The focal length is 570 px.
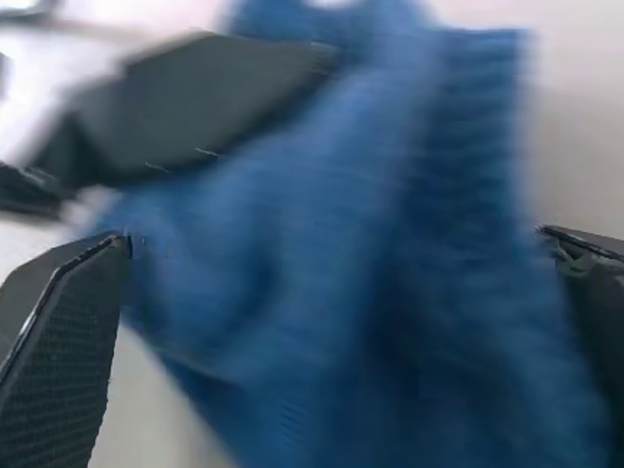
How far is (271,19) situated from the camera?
12.5 cm

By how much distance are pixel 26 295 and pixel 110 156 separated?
0.209 feet

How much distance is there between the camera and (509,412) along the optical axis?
8.2 cm

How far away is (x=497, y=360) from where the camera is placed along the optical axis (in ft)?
0.27

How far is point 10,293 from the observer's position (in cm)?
7.0

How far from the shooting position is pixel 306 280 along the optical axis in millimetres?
85

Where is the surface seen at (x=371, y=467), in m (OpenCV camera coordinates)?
(0.009, 0.035, 0.088)

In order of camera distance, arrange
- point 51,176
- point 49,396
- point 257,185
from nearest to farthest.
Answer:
point 49,396 < point 257,185 < point 51,176

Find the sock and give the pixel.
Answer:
(397, 277)

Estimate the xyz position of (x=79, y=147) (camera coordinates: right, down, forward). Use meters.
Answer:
(-0.056, -0.021, 0.133)

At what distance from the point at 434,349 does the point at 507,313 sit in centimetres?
1.2

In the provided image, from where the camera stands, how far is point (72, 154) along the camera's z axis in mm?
132

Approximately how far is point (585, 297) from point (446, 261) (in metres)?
0.02

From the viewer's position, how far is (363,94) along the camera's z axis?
86 millimetres

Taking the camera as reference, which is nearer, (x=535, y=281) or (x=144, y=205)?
(x=535, y=281)

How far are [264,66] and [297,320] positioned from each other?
51 mm

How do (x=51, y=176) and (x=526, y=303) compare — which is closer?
(x=526, y=303)

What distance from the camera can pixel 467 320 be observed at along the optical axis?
0.278 feet
